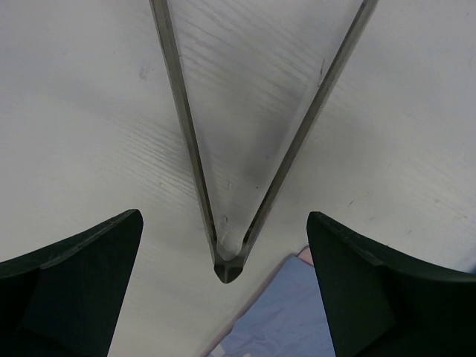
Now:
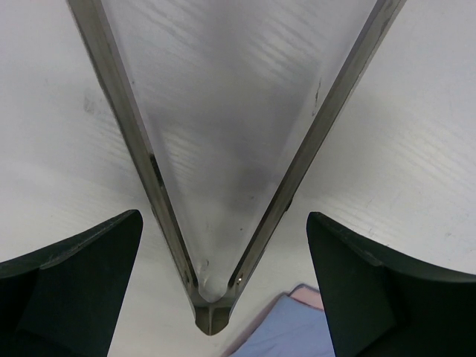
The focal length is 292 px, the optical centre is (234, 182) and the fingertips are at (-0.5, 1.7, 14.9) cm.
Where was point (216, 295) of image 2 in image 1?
[231, 253]
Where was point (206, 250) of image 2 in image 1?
[226, 207]
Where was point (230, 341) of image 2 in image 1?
[245, 301]
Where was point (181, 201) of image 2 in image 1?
[209, 163]
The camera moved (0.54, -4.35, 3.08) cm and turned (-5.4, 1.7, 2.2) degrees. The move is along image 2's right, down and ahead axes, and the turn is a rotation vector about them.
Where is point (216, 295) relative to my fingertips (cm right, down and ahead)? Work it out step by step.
Match in image 1: (231, 253)
Lens distortion: small
Without the rotation = (231, 253) rotated by (5.4, -1.7, -2.2) degrees = (225, 225)
Shift in y = 225 - 295 = -70 px
Pixels from centre = 225 - 182 = 43 px
Depth = (focal length * move down - pixels from centre * move ahead) / shift = (292 * (-4.35) - 43 * 3.08) / (-70) = (-1270.2 - 132.44) / (-70) = -1402.64 / (-70) = 20.0 cm
Right of the camera = (x - centre x) * depth / focal length = (216 - 234) * 20.0 / 292 = -1.2 cm
Down from the camera = (y - centre y) * depth / focal length = (295 - 182) * 20.0 / 292 = 7.7 cm
Offset = (right, down, depth) - fingertips = (-1.2, 7.7, 20.0) - (-0.5, 1.7, 14.9) = (-0.7, 6.0, 5.1) cm
Is that point where the fingertips would close? no
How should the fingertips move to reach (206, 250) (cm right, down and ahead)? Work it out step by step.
Match in image 1: (226, 207)
Lens distortion: small
Without the rotation = (226, 207) rotated by (5.4, -1.7, -2.2) degrees = (218, 180)
Shift in y = 180 - 250 = -70 px
Pixels from centre = 180 - 182 = -2 px
Depth = (focal length * move down - pixels from centre * move ahead) / shift = (292 * (-4.35) - (-2) * 3.08) / (-70) = (-1270.2 - (-6.16)) / (-70) = -1264.04 / (-70) = 18.1 cm
Right of the camera = (x - centre x) * depth / focal length = (206 - 234) * 18.1 / 292 = -1.7 cm
Down from the camera = (y - centre y) * depth / focal length = (250 - 182) * 18.1 / 292 = 4.2 cm
Offset = (right, down, depth) - fingertips = (-1.7, 4.2, 18.1) - (-0.5, 1.7, 14.9) = (-1.2, 2.5, 3.2) cm
Is that point where the fingertips would close? no
